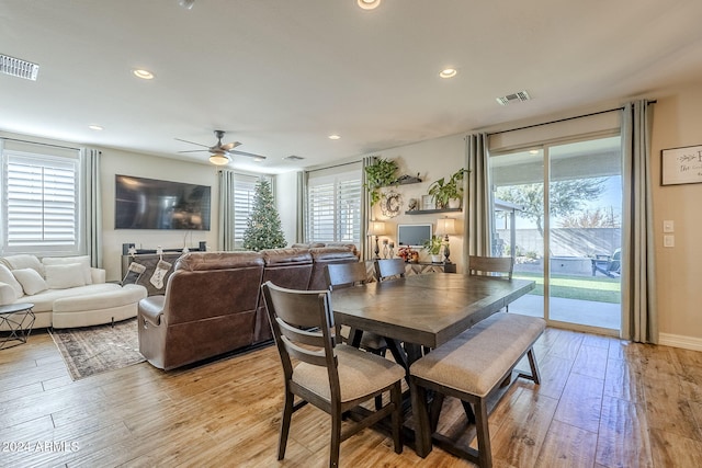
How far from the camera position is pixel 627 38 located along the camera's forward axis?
2.43 metres

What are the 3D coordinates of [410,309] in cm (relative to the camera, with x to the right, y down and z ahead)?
(32, 41, 170)

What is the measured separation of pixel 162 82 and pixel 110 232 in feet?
12.4

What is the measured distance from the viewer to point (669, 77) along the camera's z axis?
3.03m

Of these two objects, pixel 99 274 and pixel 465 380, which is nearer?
pixel 465 380

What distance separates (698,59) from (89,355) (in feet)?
20.5

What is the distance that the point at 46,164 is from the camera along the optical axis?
5117 millimetres

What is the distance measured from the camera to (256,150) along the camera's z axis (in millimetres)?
5906

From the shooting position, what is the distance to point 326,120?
4.25 m

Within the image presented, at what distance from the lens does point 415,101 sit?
3639mm

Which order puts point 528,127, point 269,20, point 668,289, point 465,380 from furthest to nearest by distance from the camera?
point 528,127 > point 668,289 > point 269,20 > point 465,380

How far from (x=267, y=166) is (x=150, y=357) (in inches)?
201

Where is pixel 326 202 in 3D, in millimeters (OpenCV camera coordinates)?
(-546, -703, 6945)

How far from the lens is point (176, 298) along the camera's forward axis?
2.54 metres

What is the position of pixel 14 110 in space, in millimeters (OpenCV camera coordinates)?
(-4185, -1543, 3910)

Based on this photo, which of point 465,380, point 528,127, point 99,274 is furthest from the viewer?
point 99,274

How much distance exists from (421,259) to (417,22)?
11.9 ft

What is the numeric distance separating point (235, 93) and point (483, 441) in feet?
12.2

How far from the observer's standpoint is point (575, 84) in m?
3.18

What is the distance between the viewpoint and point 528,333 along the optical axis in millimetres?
2119

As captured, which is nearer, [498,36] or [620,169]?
[498,36]

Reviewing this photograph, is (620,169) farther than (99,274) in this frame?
No

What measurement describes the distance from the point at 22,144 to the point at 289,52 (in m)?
5.10
